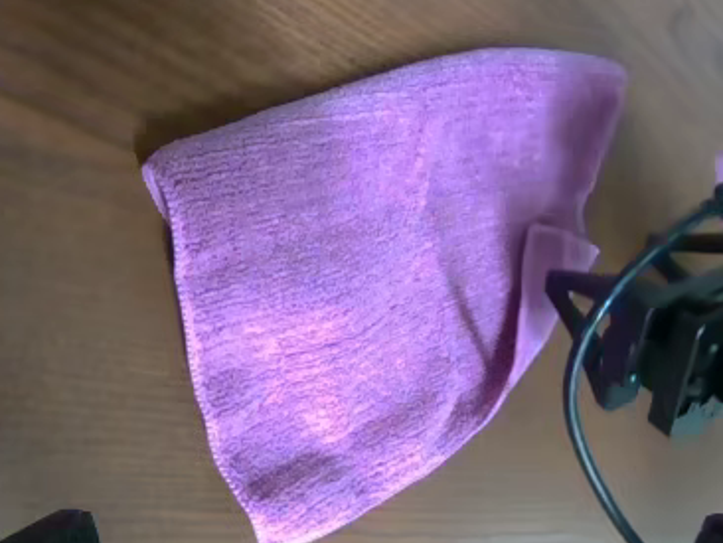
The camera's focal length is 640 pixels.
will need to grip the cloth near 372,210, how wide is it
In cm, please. I'd put it at 19.5cm.
